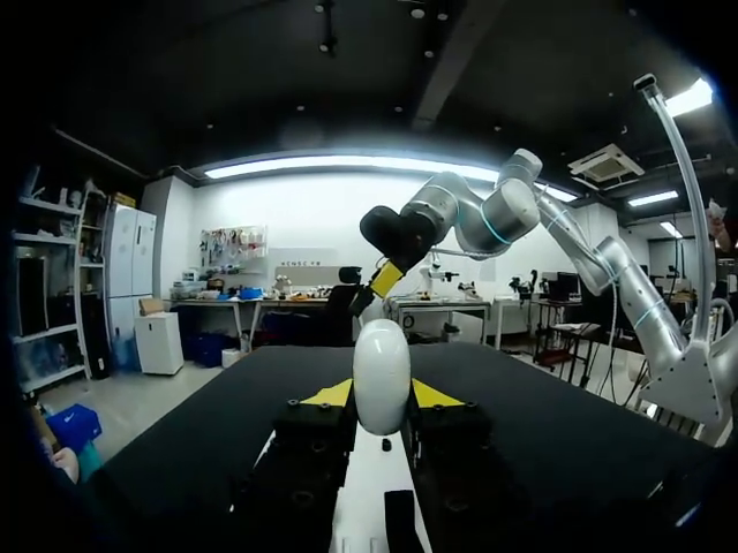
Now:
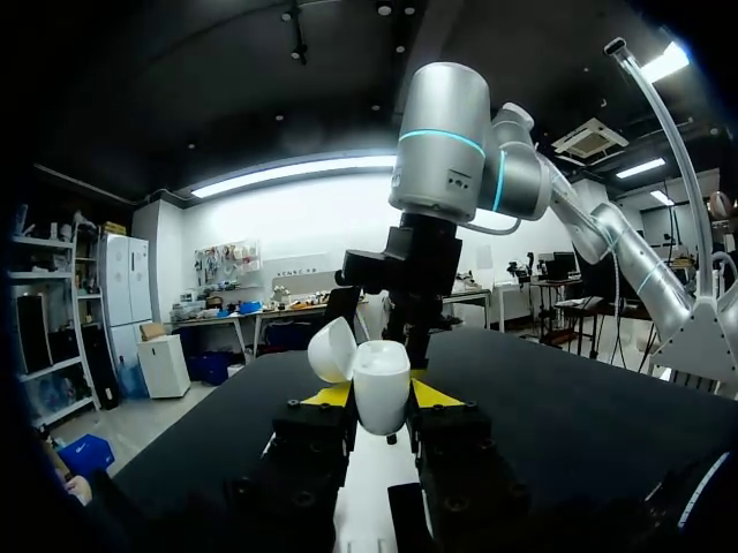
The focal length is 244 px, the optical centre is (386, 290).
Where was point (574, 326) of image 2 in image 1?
[570, 348]
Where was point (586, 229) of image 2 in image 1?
[588, 262]
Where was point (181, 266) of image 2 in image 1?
[186, 245]
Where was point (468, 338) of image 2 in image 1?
[463, 350]
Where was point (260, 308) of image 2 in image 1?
[260, 295]
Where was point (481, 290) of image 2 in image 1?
[481, 303]
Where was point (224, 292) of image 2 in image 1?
[226, 275]
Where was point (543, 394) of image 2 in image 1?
[531, 417]
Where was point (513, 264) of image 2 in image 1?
[516, 279]
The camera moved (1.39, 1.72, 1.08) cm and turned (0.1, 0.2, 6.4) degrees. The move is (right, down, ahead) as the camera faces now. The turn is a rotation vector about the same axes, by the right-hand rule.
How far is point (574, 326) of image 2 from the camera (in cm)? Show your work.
In image 1: (570, 348)
Lens distortion: too large to triangulate
Depth ≈ 246.2 cm
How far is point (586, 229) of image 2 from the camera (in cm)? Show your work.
In image 1: (588, 262)
Lens distortion: too large to triangulate
Depth ≈ 47.7 cm
